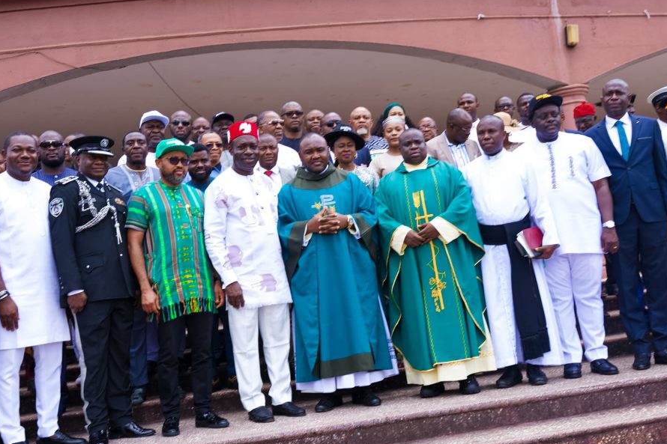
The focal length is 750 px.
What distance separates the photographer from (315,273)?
552 cm

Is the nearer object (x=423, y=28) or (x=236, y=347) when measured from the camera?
(x=236, y=347)

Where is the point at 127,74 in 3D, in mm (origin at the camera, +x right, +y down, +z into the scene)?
(-2673, -1910, 9671)

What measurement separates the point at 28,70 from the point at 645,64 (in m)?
8.85

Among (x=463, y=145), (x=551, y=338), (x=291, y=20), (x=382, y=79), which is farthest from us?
(x=382, y=79)

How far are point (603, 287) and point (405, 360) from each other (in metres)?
2.82

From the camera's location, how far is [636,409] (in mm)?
5002

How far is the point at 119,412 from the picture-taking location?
16.3ft

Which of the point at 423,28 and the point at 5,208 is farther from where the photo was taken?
the point at 423,28

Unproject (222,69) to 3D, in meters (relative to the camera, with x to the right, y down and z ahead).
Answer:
(-1.50, -2.05, 10.06)

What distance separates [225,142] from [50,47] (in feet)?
9.76

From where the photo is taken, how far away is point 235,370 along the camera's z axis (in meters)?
5.62

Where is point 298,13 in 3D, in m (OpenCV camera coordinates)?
(-0.43, -2.54, 9.14)

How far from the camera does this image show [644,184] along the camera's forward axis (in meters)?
5.75

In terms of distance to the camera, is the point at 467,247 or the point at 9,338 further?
the point at 467,247

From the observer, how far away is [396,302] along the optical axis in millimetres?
5679

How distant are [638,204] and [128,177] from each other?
4013mm

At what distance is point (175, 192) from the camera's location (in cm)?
530

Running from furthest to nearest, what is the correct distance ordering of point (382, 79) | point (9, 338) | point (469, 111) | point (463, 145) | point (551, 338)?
1. point (382, 79)
2. point (469, 111)
3. point (463, 145)
4. point (551, 338)
5. point (9, 338)

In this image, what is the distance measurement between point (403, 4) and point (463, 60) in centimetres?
109

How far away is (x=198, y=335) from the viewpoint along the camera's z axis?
5117 mm

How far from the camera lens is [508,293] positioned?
566cm

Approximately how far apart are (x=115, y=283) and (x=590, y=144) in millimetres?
3681
